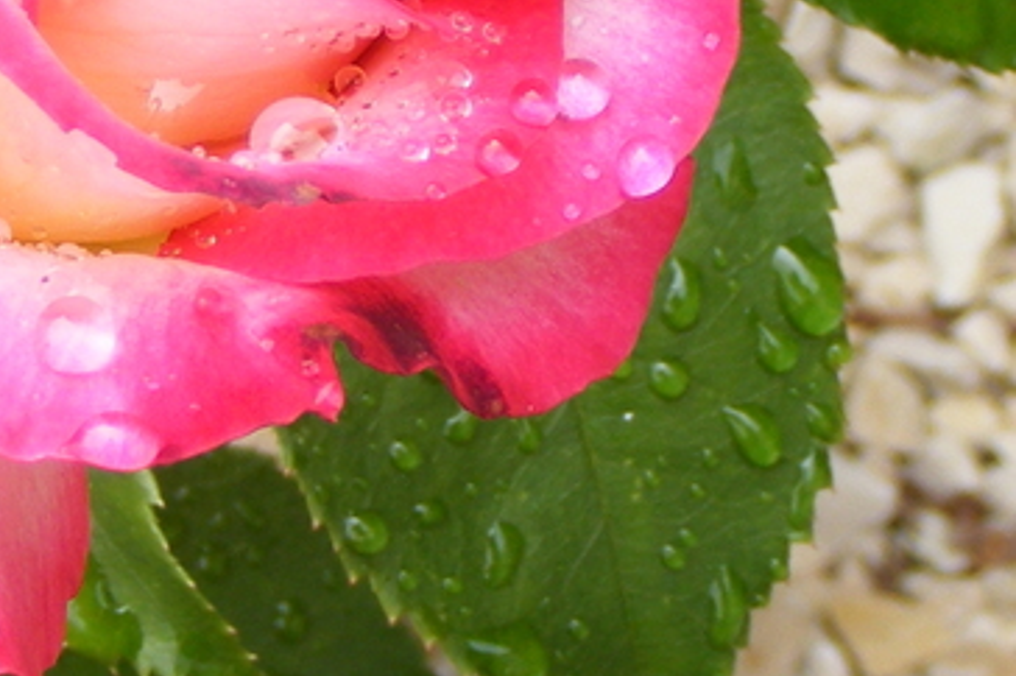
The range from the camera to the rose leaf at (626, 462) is 18.6 cm.
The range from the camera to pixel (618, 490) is 18.6 cm.
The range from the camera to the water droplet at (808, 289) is 18.5 cm.
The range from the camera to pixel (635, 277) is 14.3 cm.
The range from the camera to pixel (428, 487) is 18.2 cm.
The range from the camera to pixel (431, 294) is 13.7 cm.
